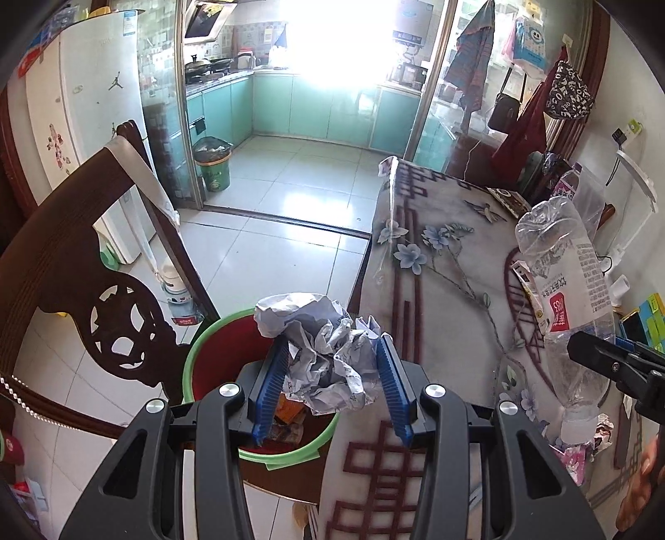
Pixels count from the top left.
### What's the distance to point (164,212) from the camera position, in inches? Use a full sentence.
In this image, the depth of point (164,212) is roughly 13.6 in.

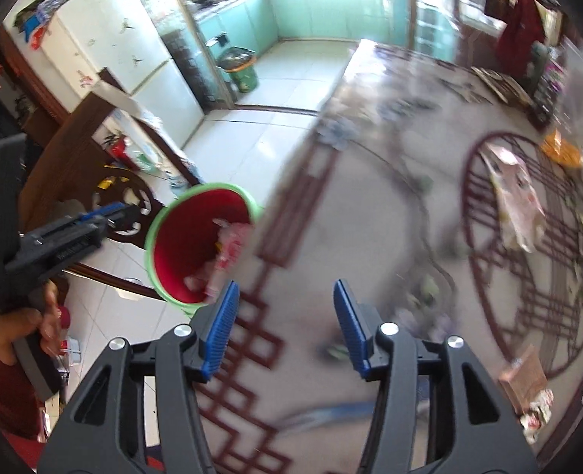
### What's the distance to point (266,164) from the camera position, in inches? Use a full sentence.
In this image, the depth of point (266,164) is roughly 50.5 in.

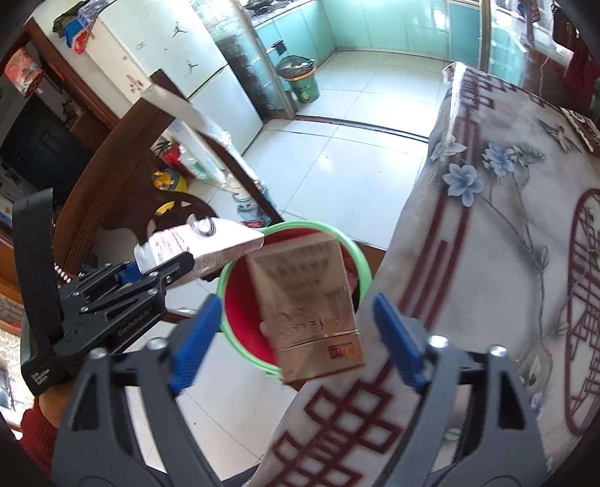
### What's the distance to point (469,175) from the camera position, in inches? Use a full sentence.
In this image, the depth of point (469,175) is roughly 9.1 in.

